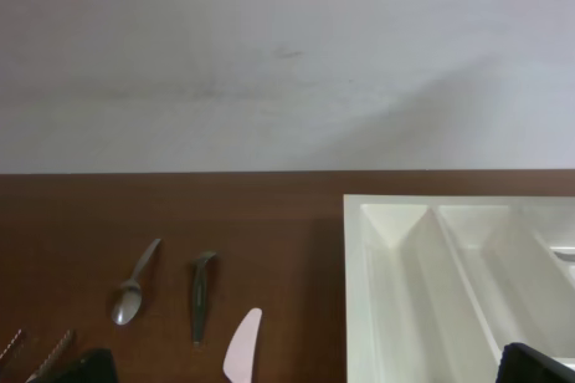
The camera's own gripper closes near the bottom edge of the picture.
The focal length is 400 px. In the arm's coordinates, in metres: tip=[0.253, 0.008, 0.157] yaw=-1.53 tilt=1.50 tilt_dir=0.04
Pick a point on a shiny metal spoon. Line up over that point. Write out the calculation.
Shiny metal spoon: pixel (126, 309)
Going straight down, the gripper lands: below the image
Offset right in the image ≈ -0.164 m
Offset up in the image ≈ 0.202 m
Image right, in the arm's axes = (cos(yaw), sin(yaw)) = (cos(-1.53), sin(-1.53)) = (0.041, -0.999)
Image up, in the arm's axes = (-sin(yaw), cos(yaw)) = (0.999, 0.041)
Move = offset right × image right + offset up × image up = -0.164 × (0.041, -0.999) + 0.202 × (0.999, 0.041) = (0.195, 0.172) m
New position = tip + move = (0.253, 0.008) + (0.195, 0.172) = (0.448, 0.180) m
Distance to move = √(0.195² + 0.172²) = 0.260 m
Already lined up (within 0.02 m)? 0.260 ≥ 0.02, so no
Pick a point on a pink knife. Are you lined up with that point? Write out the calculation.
Pink knife: pixel (239, 362)
Going straight down, the gripper lands: below the image
Offset right in the image ≈ -0.056 m
Offset up in the image ≈ 0.146 m
Image right, in the arm's axes = (cos(yaw), sin(yaw)) = (cos(-1.53), sin(-1.53)) = (0.041, -0.999)
Image up, in the arm's axes = (-sin(yaw), cos(yaw)) = (0.999, 0.041)
Move = offset right × image right + offset up × image up = -0.056 × (0.041, -0.999) + 0.146 × (0.999, 0.041) = (0.144, 0.062) m
New position = tip + move = (0.253, 0.008) + (0.144, 0.062) = (0.397, 0.070) m
Distance to move = √(0.144² + 0.062²) = 0.157 m
Lined up (within 0.02 m)? 0.157 ≥ 0.02, so no
